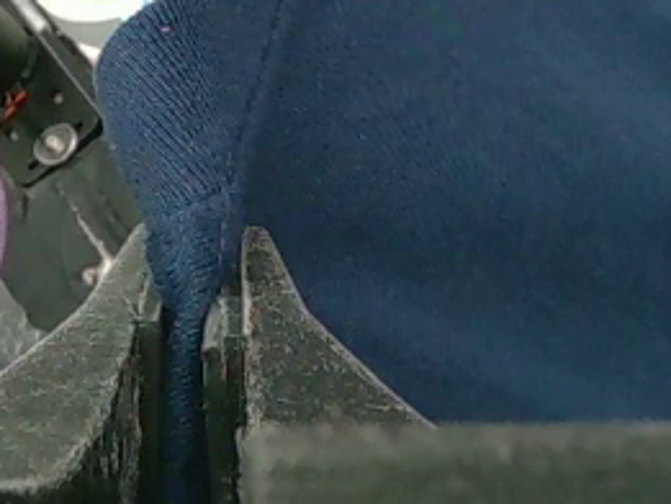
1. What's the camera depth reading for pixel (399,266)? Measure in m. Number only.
0.180
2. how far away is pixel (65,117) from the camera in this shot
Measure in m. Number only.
0.657
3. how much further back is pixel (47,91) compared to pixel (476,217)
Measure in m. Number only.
0.471
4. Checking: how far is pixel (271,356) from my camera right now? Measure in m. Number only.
0.094
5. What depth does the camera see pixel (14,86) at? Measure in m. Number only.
0.668
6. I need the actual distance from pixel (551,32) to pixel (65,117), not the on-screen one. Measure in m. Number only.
0.484
